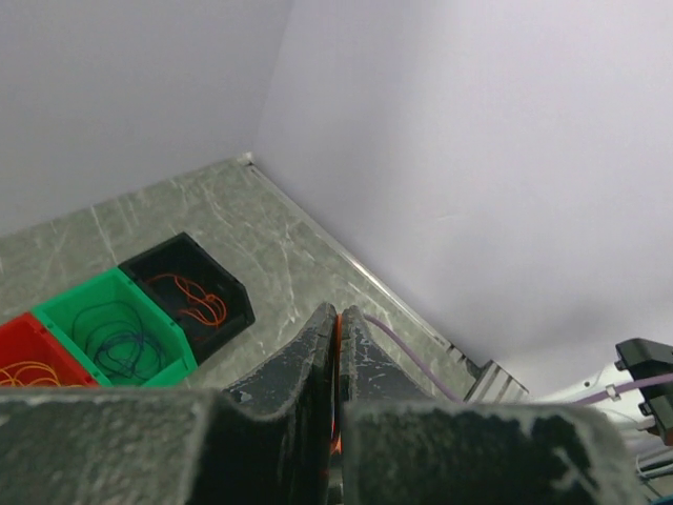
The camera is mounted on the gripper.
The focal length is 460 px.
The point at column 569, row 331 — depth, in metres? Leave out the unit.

0.774

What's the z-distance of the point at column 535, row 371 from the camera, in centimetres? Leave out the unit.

85.2

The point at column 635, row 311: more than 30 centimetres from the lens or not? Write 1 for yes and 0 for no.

1

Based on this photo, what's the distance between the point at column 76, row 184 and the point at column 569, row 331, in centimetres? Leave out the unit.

87.4

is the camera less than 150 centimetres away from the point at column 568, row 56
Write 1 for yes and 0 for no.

1

